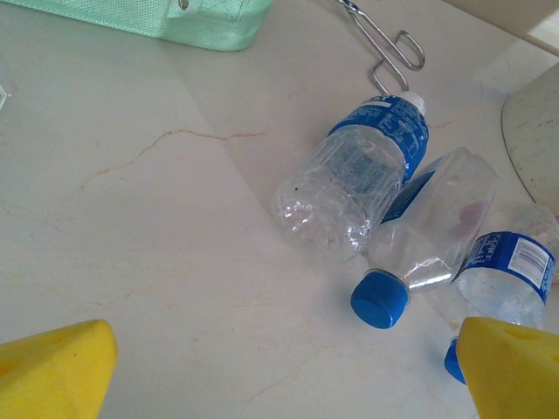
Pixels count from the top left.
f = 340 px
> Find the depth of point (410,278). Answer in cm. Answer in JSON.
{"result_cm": 20.6}
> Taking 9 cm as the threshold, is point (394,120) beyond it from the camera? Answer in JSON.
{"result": true}
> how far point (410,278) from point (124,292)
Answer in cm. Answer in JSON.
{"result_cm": 16.2}
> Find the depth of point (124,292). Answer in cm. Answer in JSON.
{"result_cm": 17.8}
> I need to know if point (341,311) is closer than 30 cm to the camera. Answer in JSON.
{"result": true}
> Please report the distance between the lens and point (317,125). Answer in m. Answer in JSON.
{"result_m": 0.280}
